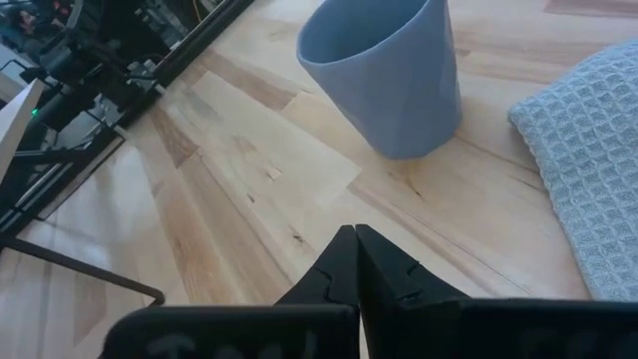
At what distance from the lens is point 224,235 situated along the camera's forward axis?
0.290 meters

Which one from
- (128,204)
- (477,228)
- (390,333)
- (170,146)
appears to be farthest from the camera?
(170,146)

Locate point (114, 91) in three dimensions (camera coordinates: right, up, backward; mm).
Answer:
(-375, 164, -584)

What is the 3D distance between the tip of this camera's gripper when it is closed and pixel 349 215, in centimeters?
12.2

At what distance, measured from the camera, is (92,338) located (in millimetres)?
307

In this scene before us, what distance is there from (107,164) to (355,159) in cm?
49.7

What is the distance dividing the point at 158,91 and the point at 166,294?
18.01 inches

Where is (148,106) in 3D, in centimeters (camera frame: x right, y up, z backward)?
(-32.8, 14.3, -61.4)

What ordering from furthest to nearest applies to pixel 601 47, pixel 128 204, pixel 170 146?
pixel 170 146
pixel 128 204
pixel 601 47

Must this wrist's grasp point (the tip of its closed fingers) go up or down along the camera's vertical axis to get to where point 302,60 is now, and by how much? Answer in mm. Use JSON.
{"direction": "up", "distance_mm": 88}

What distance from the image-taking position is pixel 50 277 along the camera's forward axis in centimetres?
42.3

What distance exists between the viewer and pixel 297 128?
0.324 meters

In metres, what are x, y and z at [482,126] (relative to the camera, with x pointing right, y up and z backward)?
(0.109, 0.036, -0.214)

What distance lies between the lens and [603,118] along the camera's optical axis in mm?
156

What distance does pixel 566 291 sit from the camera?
0.473 feet

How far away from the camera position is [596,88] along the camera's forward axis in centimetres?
16.3

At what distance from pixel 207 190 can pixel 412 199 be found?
225 mm

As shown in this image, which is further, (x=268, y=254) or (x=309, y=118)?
(x=309, y=118)

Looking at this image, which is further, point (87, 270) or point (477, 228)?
point (87, 270)

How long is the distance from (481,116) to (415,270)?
0.604 ft

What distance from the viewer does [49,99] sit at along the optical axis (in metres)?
0.823

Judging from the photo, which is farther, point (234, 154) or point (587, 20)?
point (234, 154)

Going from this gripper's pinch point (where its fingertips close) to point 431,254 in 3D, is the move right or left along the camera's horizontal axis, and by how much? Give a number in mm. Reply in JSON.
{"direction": "right", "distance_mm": 54}

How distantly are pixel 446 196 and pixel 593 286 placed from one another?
0.271ft

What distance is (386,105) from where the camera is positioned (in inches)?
7.37

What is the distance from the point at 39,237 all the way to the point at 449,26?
660 mm

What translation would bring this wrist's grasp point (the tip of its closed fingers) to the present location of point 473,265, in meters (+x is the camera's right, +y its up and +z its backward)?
(0.071, -0.026, -0.061)
